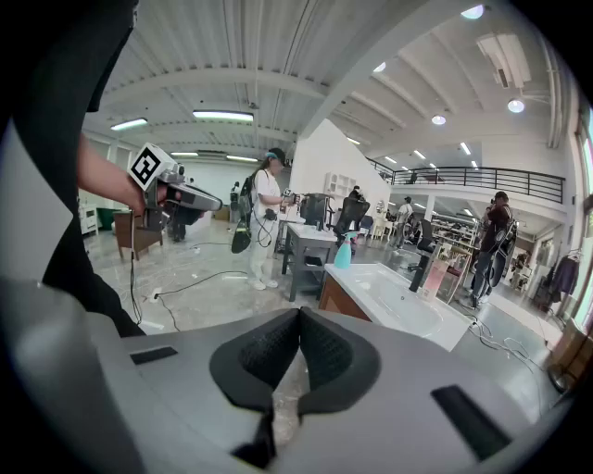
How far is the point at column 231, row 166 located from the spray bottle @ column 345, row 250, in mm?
6269mm.
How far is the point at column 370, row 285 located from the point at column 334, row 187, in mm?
4020mm.
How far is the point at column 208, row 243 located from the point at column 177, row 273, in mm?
1345mm.
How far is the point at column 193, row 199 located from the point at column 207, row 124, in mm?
4549mm.
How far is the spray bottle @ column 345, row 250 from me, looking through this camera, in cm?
70.8cm.
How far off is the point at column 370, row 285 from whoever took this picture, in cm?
63.2cm.
